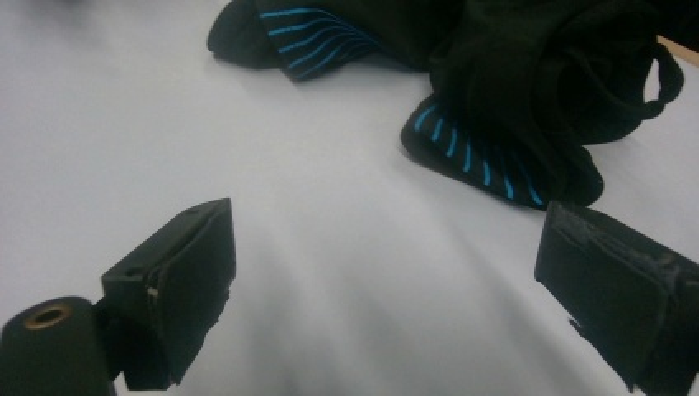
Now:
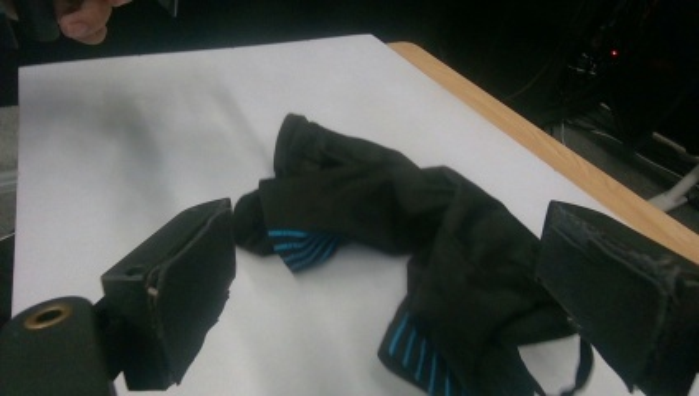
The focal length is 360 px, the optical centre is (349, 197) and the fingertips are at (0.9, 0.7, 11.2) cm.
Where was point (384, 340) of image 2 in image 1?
[407, 123]
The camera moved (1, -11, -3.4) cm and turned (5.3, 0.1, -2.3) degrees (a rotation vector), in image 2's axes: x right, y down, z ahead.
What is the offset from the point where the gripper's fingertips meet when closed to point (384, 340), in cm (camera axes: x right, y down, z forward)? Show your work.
Match in image 1: (407, 123)
Lens distortion: small
With the camera's turn undone = (407, 123) rotated by (-5.3, -0.1, 2.3) degrees = (408, 159)
Parallax in y = 159 − 340 = -181 px
Pixels from centre = 159 − 197 = -38 px
Depth = (focal length × move down − pixels from centre × move ahead) / parallax = (360 × (-11) − (-38) × (-3.4)) / (-181) = (-3960 − 129.2) / (-181) = -4089.2 / (-181) = 22.6 cm
Right of the camera = (x − centre x) × depth / focal length = (384 − 349) × 22.6 / 360 = 2.2 cm
Down from the camera = (y − centre y) × depth / focal length = (340 − 197) × 22.6 / 360 = 9.0 cm
Offset = (right, down, depth) − fingertips = (2.2, 9.0, 22.6) − (0.9, 0.7, 11.2) = (1.3, 8.3, 11.4) cm
Is that point where the fingertips would close? no
